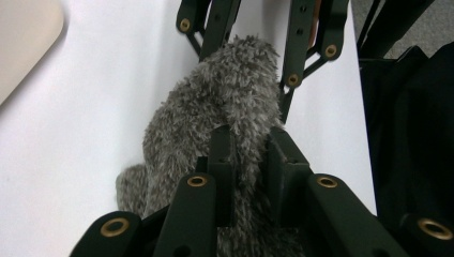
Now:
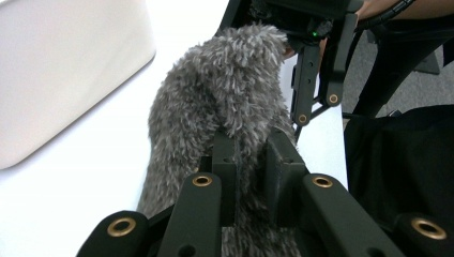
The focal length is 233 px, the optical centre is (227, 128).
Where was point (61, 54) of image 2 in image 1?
out of view
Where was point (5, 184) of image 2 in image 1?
out of view
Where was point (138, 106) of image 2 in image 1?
[56, 115]
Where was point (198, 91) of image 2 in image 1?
moved
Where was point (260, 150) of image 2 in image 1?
moved
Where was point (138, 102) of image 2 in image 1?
[55, 108]
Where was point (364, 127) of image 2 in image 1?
[380, 82]
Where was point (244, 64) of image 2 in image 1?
moved
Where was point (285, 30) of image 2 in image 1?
out of view
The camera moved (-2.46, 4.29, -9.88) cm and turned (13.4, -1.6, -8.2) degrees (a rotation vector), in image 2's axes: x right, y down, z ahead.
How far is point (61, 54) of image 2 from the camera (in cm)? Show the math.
Same point in image 1: out of view, so can't triangulate
Depth ≈ 21.0 cm
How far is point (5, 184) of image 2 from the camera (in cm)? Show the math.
Same point in image 1: out of view, so can't triangulate
Depth ≈ 24.7 cm
